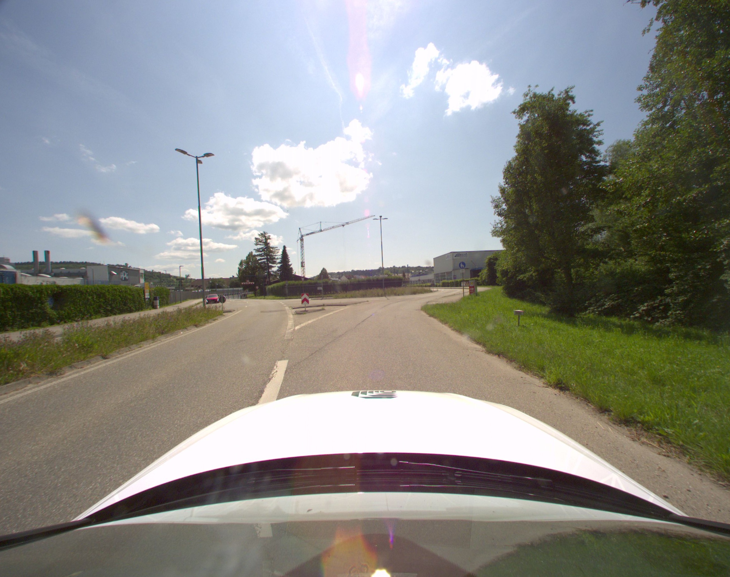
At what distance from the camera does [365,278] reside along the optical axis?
152 feet

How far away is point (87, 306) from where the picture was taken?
1929 centimetres

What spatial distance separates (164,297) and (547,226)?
42.2m

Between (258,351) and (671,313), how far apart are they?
53.6 ft

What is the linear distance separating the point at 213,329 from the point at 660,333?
15.7 meters

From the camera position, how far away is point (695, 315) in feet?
33.5

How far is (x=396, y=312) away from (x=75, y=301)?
2124cm

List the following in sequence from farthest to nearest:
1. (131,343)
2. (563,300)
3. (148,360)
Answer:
(563,300), (131,343), (148,360)

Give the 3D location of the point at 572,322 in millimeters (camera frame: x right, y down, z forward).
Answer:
(7706, 1334, 10374)

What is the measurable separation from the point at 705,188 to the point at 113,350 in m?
19.4

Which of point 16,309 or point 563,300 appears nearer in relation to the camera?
point 563,300

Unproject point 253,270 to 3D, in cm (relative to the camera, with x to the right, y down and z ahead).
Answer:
(-3291, -465, 7690)

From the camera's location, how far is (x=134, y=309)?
26.2 metres

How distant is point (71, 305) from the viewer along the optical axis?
17.9 meters

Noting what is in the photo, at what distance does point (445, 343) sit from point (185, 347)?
7.26 meters

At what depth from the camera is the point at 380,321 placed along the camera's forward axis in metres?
12.6

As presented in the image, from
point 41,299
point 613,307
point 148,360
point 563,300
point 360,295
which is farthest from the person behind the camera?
point 360,295

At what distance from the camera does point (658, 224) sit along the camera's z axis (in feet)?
42.5

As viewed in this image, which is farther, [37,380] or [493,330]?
[493,330]

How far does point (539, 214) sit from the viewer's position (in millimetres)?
14109

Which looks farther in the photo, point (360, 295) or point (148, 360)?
point (360, 295)

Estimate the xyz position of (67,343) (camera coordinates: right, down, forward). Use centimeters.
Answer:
(-713, 132, 643)

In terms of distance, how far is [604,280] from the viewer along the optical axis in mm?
15328
